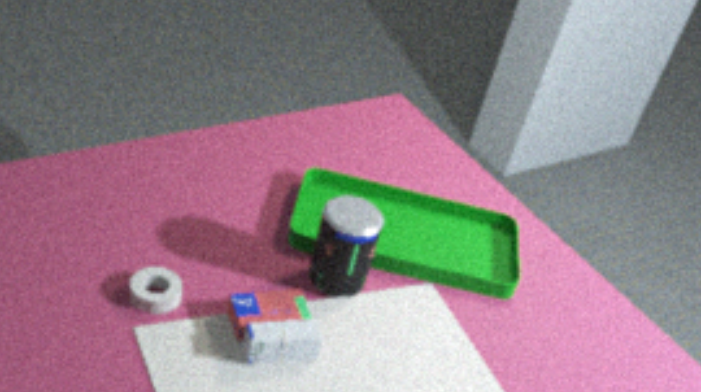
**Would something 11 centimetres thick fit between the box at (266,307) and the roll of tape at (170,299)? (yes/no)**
No.

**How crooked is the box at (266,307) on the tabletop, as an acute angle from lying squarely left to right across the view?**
19°.

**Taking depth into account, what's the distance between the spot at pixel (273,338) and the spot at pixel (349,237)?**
15 centimetres.

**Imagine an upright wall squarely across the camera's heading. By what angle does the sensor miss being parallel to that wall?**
35°.

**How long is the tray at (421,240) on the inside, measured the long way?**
31 centimetres.

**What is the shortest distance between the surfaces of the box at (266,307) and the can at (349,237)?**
4 centimetres.

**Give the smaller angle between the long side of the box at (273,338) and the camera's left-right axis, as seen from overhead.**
17°.

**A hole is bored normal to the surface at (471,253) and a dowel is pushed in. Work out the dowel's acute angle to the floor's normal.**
0°.

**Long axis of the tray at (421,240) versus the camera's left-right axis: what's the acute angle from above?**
7°.

